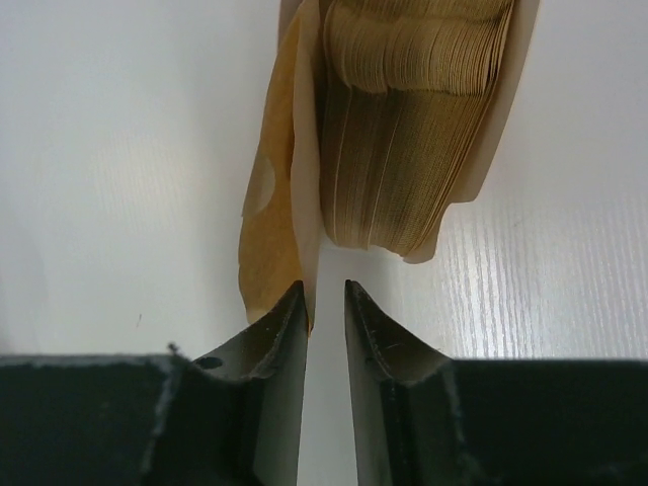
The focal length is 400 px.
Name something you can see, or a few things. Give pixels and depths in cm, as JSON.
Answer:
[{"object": "single tan coffee filter", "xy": [271, 234], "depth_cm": 14.0}]

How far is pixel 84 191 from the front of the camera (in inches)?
10.13

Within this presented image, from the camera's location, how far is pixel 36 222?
0.877 ft

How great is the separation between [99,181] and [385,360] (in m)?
0.247

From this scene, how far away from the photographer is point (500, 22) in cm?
10.3

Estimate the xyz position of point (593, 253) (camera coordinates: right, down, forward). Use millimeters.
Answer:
(134, 4, 197)

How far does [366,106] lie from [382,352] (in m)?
0.077

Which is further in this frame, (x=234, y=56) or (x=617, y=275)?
(x=234, y=56)

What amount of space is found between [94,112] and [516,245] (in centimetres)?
26.6

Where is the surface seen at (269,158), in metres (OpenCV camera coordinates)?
(-0.020, -0.029, 0.133)

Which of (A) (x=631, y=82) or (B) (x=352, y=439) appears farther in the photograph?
(B) (x=352, y=439)

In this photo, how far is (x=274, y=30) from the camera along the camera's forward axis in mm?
223

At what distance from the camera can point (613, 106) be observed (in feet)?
0.625

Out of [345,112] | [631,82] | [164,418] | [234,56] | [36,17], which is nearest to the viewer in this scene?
[164,418]

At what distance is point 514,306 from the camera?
20.7 cm

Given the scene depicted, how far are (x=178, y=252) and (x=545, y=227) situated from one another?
210 mm

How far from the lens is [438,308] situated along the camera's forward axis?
8.48 inches

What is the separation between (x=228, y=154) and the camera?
0.234 m
